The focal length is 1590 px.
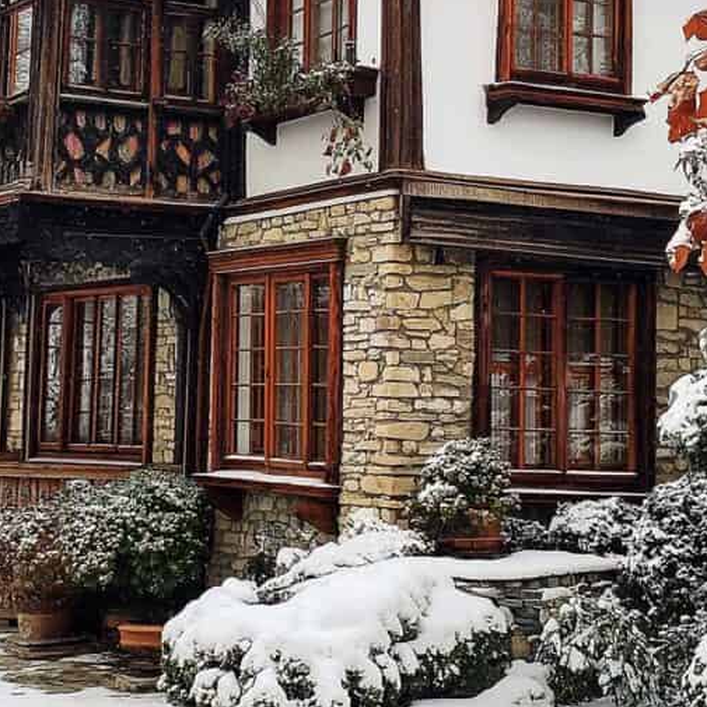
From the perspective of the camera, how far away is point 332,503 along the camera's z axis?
39.7 ft

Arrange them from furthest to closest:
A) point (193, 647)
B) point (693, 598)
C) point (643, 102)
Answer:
point (643, 102) → point (693, 598) → point (193, 647)

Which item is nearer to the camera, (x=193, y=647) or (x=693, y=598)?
(x=193, y=647)

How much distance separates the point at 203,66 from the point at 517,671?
20.6 feet

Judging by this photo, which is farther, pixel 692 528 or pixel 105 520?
pixel 105 520

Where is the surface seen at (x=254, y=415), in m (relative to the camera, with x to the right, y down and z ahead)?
(-0.83, 0.51, 13.33)

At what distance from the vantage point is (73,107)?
12.8m

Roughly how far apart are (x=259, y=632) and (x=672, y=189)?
593cm

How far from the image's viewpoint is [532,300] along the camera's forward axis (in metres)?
12.7

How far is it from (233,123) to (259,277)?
1303 millimetres

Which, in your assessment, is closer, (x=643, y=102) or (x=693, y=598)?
(x=693, y=598)

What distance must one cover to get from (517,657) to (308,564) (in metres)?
1.47

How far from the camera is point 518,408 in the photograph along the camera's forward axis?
41.2 ft

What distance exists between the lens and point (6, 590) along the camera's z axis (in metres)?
14.3

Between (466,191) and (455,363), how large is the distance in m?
1.29

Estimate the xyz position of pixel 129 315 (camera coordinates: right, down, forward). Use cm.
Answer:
(-214, -36, 1513)

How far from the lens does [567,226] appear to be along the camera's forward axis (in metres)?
12.5

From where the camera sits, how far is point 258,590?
1035cm

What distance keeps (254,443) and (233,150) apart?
8.26ft

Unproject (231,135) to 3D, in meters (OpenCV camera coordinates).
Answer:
(-1.05, -1.88, 13.62)

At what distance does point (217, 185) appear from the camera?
13.5m

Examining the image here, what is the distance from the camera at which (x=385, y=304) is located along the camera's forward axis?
38.8 feet

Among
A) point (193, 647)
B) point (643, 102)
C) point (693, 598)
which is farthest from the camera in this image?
point (643, 102)
